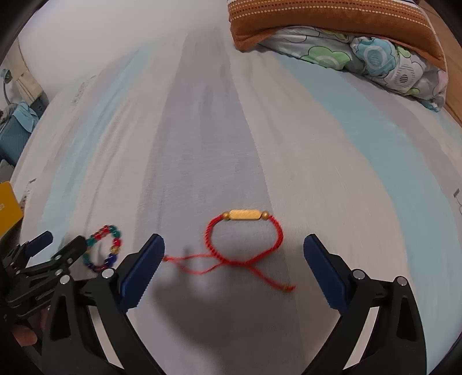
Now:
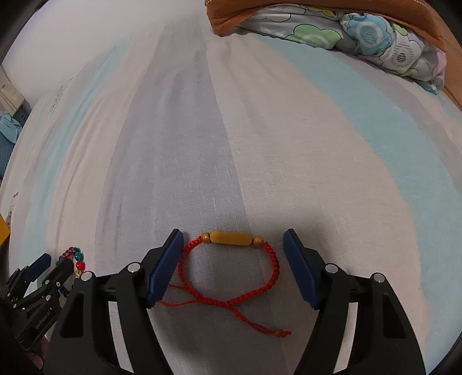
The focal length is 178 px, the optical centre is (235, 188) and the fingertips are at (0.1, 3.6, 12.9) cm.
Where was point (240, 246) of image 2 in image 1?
[252, 220]
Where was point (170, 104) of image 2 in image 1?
[203, 112]
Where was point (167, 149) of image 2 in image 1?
[203, 150]
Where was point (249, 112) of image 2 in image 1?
[270, 126]
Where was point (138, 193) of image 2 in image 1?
[181, 182]
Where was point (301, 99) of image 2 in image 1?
[312, 118]
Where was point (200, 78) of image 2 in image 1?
[227, 92]
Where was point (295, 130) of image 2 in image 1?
[306, 142]
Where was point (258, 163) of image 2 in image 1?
[279, 165]
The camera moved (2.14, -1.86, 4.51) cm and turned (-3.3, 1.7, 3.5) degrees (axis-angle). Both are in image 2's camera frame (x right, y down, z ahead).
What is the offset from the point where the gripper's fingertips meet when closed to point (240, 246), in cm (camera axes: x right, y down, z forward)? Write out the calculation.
In image 1: (252, 220)
Lens distortion: small
With the camera's turn undone = (252, 220) rotated by (3.3, -1.7, -3.5) degrees = (248, 209)
Disparity in y = 209 - 246 = -37 px
Pixels from centre = 209 - 188 = 21 px
Depth = (focal length * move down - pixels from centre * move ahead) / disparity = (178 * (-1.86) - 21 * 4.51) / (-37) = (-331.08 - 94.71) / (-37) = -425.79 / (-37) = 11.5 cm
Right of the camera: about 0.3 cm
Down from the camera: about 3.9 cm
Offset = (right, down, depth) - fingertips = (0.3, 3.9, 11.5) - (0.1, 3.6, 12.9) = (0.2, 0.3, -1.4) cm
Between the fingers? yes
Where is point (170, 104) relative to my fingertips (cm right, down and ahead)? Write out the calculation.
In image 1: (203, 112)
Lens distortion: too large to triangulate
Estimated depth: about 21.3 cm
Right of the camera: about -9.0 cm
Down from the camera: about -11.5 cm
Offset = (right, down, depth) - fingertips = (-9.0, -11.5, 21.3) - (0.1, 3.6, 12.9) = (-9.1, -15.1, 8.4) cm
Between the fingers? no
